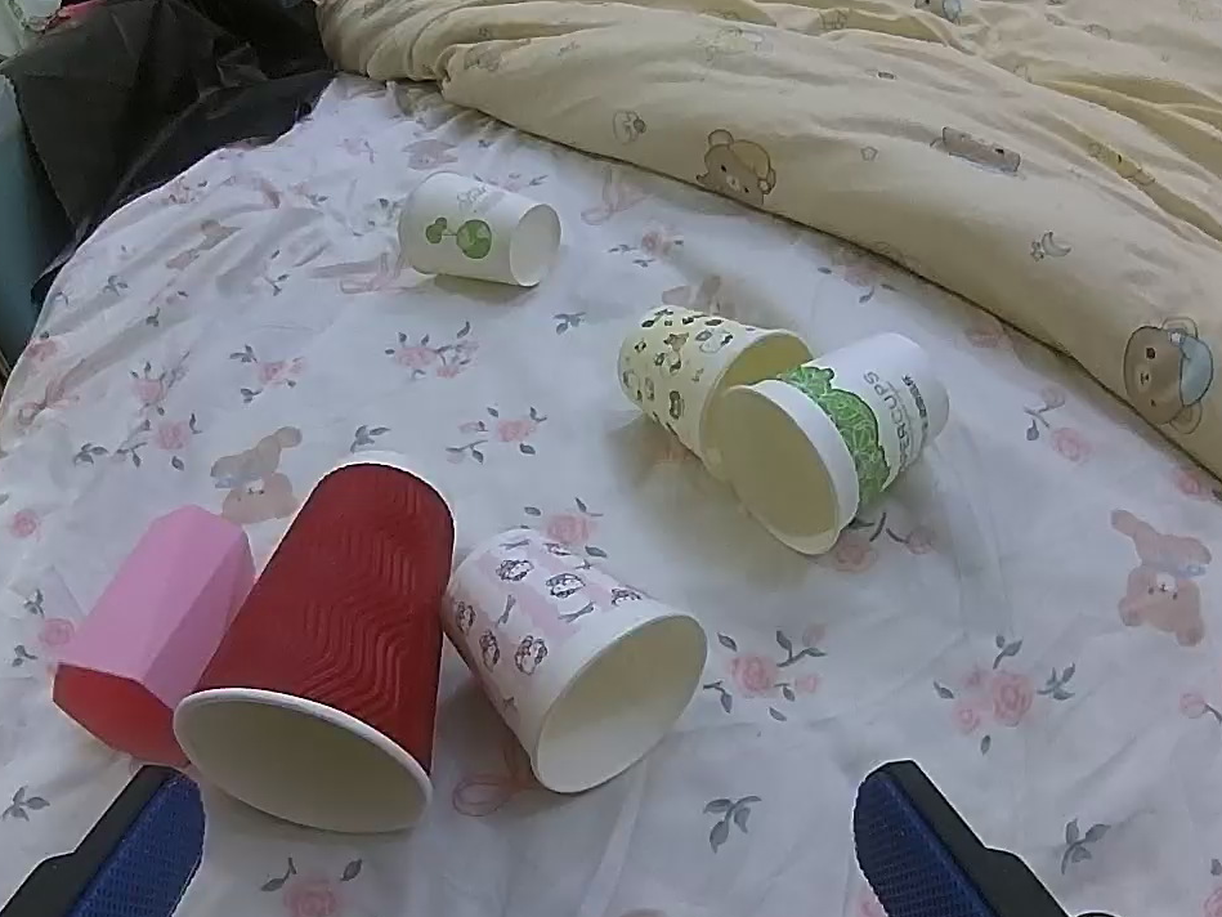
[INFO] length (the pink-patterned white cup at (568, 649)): 8.9 cm
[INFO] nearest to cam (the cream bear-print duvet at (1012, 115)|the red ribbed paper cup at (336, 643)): the red ribbed paper cup
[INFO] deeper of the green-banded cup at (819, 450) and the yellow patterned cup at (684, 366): the yellow patterned cup
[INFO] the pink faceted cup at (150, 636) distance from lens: 26.6 cm
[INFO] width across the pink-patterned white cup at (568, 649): 5.8 cm
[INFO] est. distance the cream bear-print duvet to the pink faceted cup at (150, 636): 56.2 cm
